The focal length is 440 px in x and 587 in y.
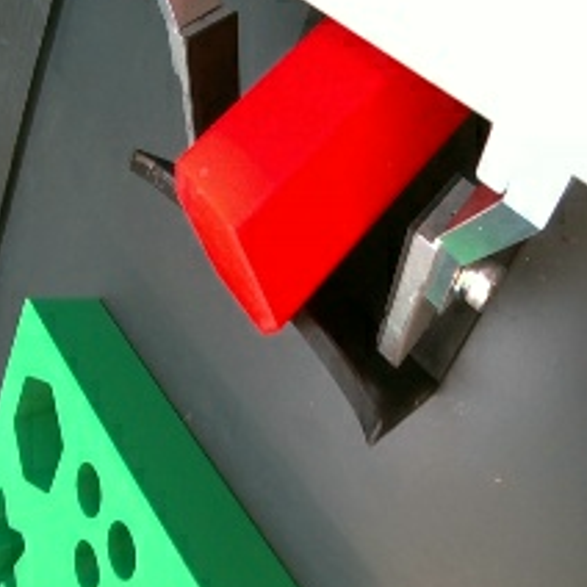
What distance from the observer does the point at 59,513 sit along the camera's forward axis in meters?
0.23

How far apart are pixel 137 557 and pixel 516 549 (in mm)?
164

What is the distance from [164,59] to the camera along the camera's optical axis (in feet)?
0.86

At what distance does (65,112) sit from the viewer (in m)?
0.31

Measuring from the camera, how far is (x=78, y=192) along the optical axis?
0.995ft

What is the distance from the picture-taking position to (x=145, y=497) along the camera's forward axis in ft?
0.65

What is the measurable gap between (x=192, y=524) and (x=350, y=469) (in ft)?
0.25

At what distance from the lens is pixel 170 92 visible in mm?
259

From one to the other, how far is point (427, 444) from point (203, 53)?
142 mm

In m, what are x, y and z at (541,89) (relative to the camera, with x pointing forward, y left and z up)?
(0.066, -0.036, 0.022)

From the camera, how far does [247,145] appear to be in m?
0.12

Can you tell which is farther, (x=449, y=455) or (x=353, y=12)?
(x=449, y=455)

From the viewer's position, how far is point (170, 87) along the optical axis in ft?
0.85

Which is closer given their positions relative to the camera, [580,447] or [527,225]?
[527,225]

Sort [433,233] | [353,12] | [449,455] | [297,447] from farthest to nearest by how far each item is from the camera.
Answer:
[297,447] > [449,455] > [433,233] > [353,12]

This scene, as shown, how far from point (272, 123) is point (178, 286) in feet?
0.50

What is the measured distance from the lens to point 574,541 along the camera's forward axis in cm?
15.7

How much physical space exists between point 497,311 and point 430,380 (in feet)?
0.11

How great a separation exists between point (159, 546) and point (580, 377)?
0.18 m

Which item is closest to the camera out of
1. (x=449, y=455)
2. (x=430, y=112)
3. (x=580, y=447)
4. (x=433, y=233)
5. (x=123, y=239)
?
(x=433, y=233)

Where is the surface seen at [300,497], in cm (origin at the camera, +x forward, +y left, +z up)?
(21.2, -0.3, -7.5)

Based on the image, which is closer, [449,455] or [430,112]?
[430,112]

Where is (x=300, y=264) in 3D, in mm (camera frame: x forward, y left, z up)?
(119, -2, 6)
